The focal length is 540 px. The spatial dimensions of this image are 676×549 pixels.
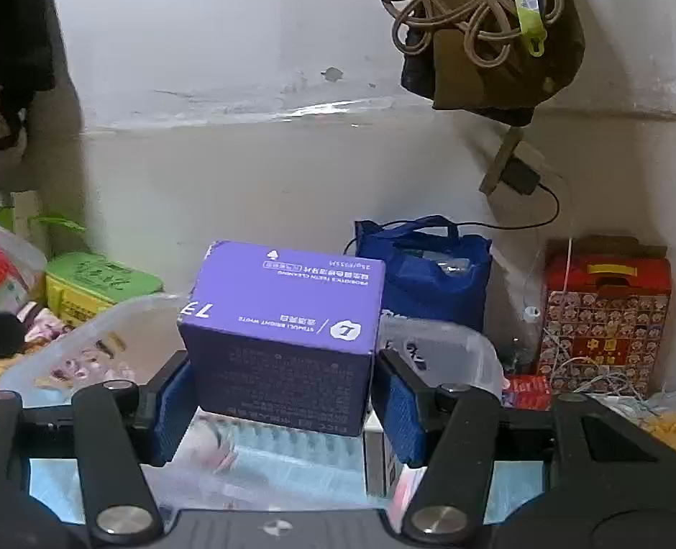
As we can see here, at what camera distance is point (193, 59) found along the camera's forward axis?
1.026 m

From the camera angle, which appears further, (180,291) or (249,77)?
(180,291)

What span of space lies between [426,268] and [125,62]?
78.6 cm

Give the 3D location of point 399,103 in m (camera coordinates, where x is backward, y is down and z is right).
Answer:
(-0.960, -0.314, 0.118)

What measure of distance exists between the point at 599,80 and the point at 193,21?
815mm

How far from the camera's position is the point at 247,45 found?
3.260 feet

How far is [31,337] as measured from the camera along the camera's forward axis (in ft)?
3.169

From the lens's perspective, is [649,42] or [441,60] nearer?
[441,60]

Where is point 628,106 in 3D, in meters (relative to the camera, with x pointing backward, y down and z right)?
(-0.851, -0.296, 0.543)

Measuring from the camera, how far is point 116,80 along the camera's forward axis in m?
1.079

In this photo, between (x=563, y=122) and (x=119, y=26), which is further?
(x=119, y=26)

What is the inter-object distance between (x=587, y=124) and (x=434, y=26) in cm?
37.7

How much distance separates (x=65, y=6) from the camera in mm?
1047

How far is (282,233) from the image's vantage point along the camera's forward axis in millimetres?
1098

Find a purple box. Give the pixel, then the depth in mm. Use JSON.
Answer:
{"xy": [285, 331], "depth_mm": 122}

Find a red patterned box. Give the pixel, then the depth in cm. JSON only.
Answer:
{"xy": [609, 309], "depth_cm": 92.8}

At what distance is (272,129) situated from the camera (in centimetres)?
102.9

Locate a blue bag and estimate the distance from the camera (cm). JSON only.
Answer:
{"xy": [429, 266], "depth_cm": 91.0}

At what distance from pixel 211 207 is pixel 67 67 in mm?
510

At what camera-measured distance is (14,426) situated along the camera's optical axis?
2.91 inches
